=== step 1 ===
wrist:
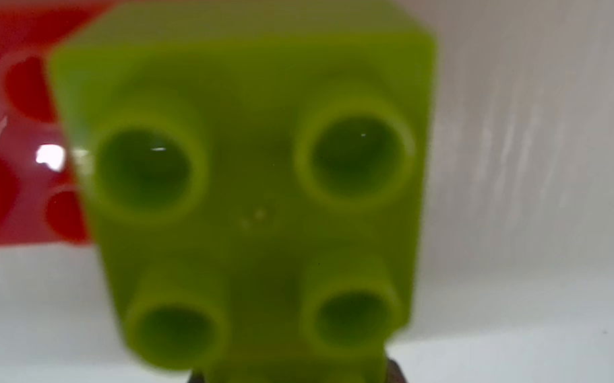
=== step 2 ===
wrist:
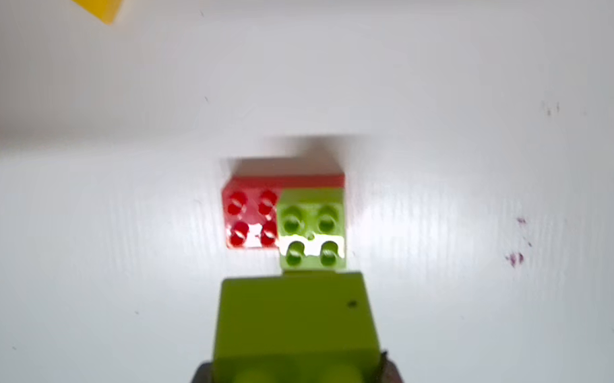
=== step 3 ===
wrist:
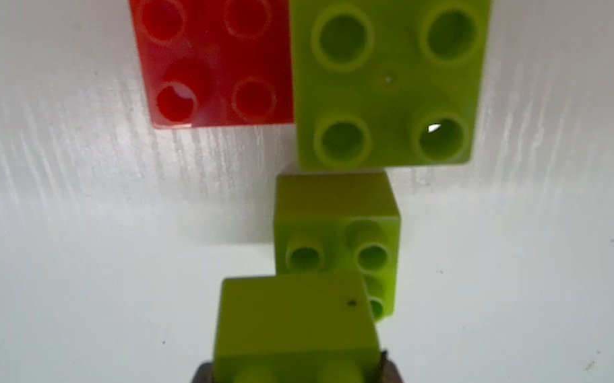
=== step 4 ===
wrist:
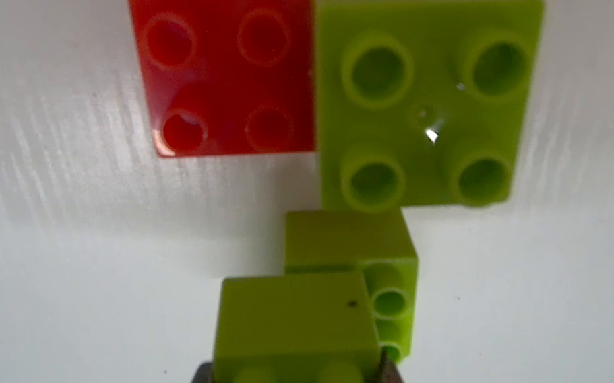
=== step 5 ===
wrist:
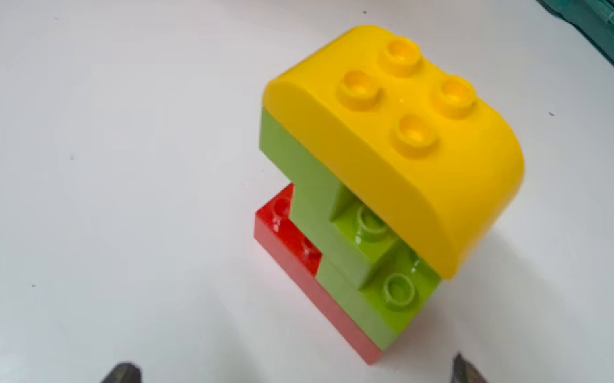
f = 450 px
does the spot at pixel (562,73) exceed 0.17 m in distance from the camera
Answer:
yes
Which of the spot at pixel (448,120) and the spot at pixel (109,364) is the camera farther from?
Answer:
the spot at pixel (109,364)
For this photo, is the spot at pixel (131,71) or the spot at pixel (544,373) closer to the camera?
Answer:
the spot at pixel (544,373)
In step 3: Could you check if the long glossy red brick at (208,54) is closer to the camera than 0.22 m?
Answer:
yes
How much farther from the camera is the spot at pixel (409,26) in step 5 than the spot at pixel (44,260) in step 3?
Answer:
0.132 m
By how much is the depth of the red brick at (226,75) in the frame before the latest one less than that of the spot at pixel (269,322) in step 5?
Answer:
0.094 m
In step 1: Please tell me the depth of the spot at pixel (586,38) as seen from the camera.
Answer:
0.080 m
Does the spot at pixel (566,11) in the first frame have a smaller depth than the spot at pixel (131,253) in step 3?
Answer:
yes
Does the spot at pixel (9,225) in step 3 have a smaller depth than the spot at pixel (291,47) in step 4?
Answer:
no
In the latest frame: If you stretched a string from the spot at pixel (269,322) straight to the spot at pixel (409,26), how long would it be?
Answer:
0.186 m
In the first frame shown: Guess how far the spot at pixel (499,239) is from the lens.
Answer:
0.101 m
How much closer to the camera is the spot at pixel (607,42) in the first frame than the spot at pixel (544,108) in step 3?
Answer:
0.042 m
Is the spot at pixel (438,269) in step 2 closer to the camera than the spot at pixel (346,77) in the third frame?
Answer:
no
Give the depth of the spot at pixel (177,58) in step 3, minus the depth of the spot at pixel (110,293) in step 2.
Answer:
-0.193 m
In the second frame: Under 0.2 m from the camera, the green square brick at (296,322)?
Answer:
yes
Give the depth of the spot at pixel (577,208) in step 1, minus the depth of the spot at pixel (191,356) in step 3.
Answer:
-0.061 m
